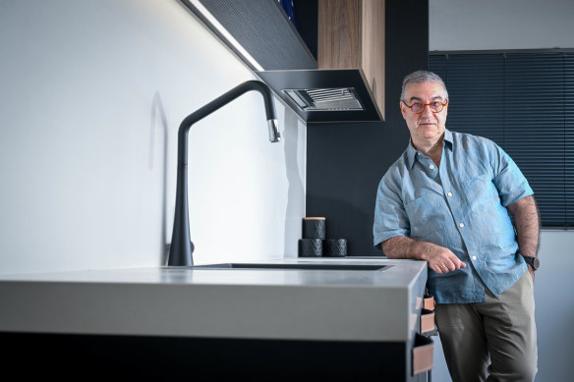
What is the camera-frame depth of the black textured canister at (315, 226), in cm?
324.2
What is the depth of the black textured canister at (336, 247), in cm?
318.2
